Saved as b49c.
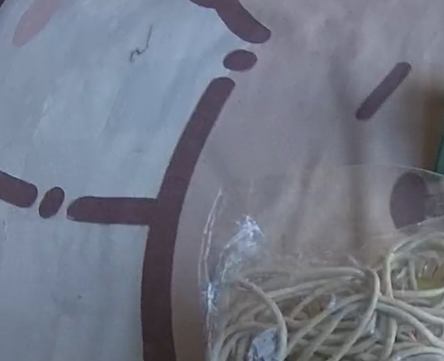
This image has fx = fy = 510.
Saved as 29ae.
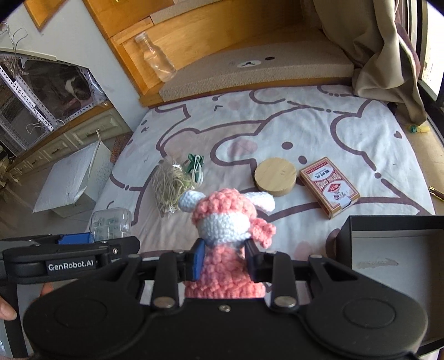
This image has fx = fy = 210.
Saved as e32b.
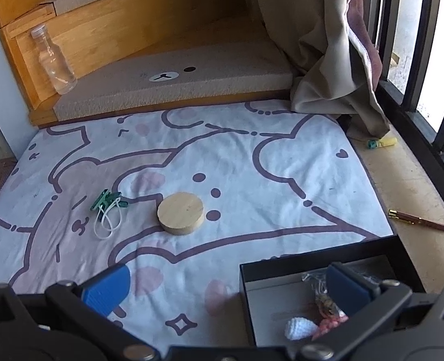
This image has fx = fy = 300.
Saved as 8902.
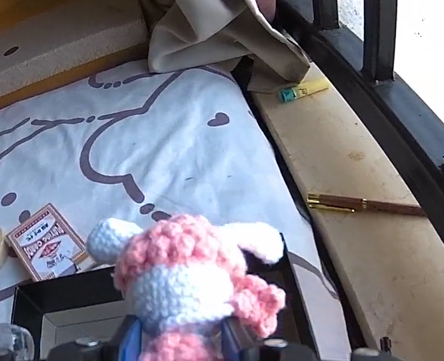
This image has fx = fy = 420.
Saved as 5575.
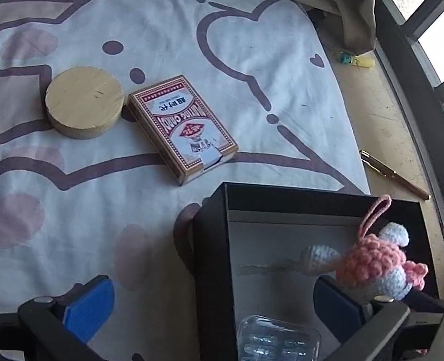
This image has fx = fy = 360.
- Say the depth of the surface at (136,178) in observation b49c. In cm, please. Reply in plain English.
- I'd estimate 20.1 cm.
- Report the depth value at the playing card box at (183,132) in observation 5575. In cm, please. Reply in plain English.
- Its depth is about 28.5 cm.
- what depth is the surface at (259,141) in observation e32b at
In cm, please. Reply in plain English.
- About 54.1 cm.
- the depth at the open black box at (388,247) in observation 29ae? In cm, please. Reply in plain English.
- Somewhere near 21.3 cm.
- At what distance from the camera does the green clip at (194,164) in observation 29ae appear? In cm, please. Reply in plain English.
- Close to 35.5 cm.
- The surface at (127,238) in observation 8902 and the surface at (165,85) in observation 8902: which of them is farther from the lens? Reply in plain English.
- The surface at (165,85) in observation 8902 is further.
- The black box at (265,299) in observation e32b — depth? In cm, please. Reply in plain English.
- Depth: 32.5 cm.
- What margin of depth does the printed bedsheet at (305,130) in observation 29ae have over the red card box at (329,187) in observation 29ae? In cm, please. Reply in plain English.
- by 9.2 cm
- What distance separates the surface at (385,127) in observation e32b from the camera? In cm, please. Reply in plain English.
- 56.3 cm, roughly.
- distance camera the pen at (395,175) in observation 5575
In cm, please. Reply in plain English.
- Around 45.2 cm.
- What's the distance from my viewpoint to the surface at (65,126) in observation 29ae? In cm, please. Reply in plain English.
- Roughly 75.0 cm from the viewpoint.
